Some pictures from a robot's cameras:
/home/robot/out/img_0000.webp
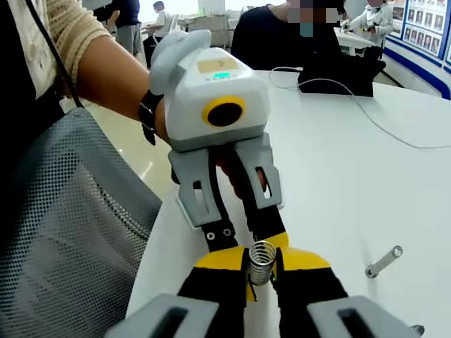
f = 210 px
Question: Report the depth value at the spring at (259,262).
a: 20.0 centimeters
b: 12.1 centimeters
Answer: b

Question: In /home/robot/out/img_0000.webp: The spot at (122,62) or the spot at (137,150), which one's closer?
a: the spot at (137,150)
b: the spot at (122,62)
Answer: b

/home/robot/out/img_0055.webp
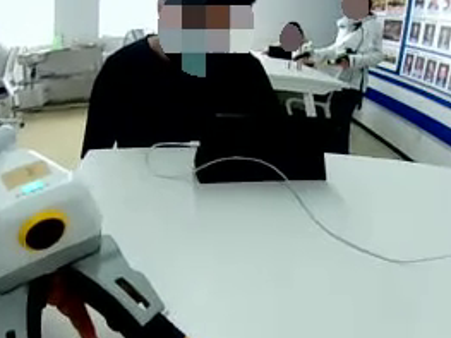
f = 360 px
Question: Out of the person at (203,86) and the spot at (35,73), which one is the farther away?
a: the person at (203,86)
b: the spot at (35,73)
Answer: b

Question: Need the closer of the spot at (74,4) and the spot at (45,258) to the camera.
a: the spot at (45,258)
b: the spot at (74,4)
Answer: a

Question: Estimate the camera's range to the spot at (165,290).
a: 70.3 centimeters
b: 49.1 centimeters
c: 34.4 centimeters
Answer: c

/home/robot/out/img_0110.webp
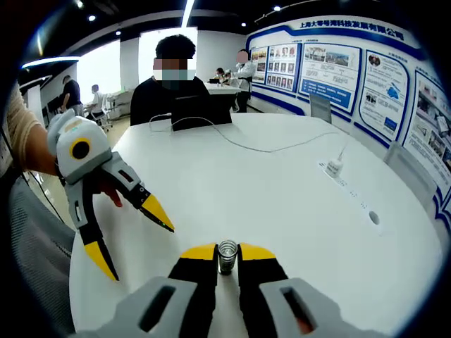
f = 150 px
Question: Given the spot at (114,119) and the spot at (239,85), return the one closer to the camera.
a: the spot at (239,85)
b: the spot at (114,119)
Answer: a

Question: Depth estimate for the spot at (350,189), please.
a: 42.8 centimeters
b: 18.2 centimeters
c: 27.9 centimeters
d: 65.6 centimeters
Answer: c

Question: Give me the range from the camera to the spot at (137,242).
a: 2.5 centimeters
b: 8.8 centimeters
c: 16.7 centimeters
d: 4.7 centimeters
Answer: c

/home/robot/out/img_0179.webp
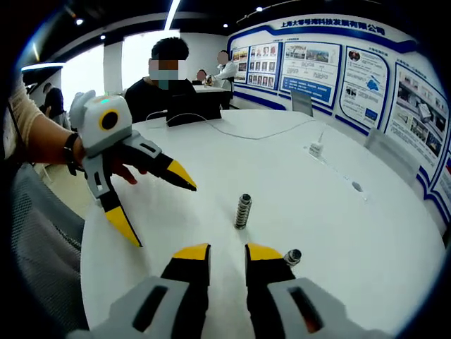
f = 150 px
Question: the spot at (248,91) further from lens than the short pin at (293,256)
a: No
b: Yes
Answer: b

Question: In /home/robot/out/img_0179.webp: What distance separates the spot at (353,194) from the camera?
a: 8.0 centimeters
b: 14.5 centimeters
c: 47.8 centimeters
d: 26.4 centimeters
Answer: d

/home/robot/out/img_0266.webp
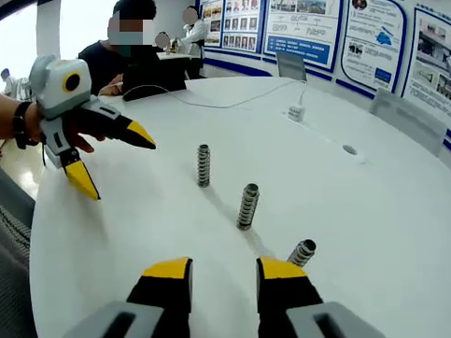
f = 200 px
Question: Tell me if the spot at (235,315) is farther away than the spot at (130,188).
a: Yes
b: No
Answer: b

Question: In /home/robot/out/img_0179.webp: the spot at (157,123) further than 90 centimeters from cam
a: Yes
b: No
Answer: b

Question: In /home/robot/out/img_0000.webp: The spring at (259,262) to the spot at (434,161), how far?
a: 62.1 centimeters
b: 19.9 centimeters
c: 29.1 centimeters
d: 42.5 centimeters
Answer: d

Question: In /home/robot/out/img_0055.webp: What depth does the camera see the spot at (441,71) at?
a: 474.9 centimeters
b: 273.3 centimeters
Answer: b

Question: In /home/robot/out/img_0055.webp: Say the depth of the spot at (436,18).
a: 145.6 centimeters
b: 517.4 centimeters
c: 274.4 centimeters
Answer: c

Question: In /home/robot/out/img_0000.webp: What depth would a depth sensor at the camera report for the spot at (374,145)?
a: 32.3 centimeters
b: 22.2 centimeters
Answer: a

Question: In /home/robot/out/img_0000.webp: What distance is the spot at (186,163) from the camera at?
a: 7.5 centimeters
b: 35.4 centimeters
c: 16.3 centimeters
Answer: c

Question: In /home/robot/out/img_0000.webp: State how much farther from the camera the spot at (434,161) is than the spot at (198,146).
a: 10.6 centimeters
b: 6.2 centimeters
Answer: a

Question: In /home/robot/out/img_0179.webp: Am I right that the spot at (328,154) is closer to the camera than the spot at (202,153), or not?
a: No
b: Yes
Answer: a

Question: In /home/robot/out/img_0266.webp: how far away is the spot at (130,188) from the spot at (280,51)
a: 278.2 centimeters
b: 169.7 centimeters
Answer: a

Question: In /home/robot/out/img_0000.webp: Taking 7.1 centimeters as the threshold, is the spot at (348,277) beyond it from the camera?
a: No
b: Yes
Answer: b

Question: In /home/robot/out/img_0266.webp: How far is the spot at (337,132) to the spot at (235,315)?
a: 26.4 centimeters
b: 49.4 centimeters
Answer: b

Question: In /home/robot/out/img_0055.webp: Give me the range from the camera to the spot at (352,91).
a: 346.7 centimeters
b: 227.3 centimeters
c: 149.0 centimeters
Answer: b

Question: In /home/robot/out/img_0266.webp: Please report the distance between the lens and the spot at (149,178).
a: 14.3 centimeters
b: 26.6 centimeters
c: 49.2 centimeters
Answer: b

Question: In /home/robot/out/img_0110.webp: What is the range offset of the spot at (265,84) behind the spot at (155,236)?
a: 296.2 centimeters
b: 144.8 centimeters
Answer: a

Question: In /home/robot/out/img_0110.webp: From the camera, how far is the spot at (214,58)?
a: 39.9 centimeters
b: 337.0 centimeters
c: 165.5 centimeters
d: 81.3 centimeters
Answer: b

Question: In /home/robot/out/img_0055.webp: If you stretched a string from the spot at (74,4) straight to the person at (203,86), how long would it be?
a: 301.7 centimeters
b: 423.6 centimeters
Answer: b

